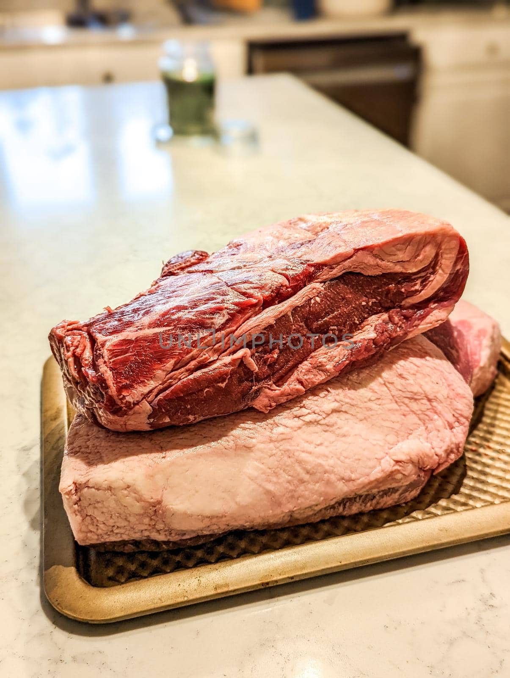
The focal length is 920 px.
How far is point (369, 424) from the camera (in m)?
0.921
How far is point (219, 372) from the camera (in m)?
0.888
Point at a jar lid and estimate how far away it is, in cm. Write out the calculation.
Position in the image: (237, 135)
Edge pixels: (216, 130), (258, 141)
Apparent size = √((258 − 216)² + (141 − 130)²) = 43 px
Physical size ≈ 7.2 cm
Distance = focal length × physical size ÷ apparent size = 920 × 7.2 ÷ 43 = 154.0 cm
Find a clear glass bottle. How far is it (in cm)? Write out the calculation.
Position in the image: (189, 87)
Edge pixels: (183, 42), (194, 134)
Apparent size = √((194 − 183)² + (134 − 42)²) = 93 px
Physical size ≈ 14.8 cm
Distance = focal length × physical size ÷ apparent size = 920 × 14.8 ÷ 93 = 146.4 cm
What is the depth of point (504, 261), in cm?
121.1
